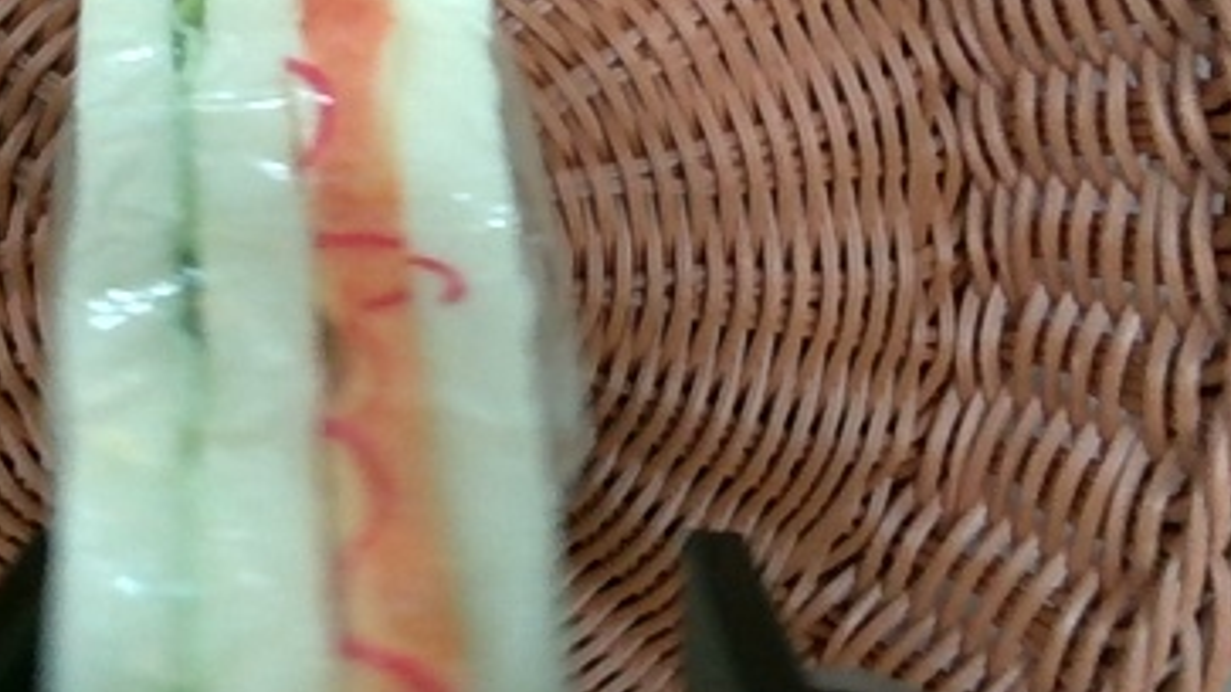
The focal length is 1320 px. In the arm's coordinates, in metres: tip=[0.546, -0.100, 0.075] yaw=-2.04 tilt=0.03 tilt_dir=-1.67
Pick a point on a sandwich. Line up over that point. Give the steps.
Sandwich: at (306, 344)
Going straight down, the gripper lands at: (400, 578)
Gap right in the picture ≈ -0.008 m
Gap up in the picture ≈ 0.036 m
Picture right, in the arm's axes = (cos(yaw), sin(yaw)) = (cos(-2.04), sin(-2.04)) = (-0.452, -0.892)
Picture up, in the arm's axes = (-sin(yaw), cos(yaw)) = (0.892, -0.452)
Move = gap right * picture right + gap up * picture up = -0.008 * (-0.452, -0.892) + 0.036 * (0.892, -0.452) = (0.036, -0.009) m
Target = tip + move = (0.546, -0.100) + (0.036, -0.009) = (0.582, -0.109) m
Distance to move = sqrt(0.036^2 + (-0.009)^2) = 0.037 m
Lined up before moving (within 0.02 m)? 0.037 >= 0.02, so no
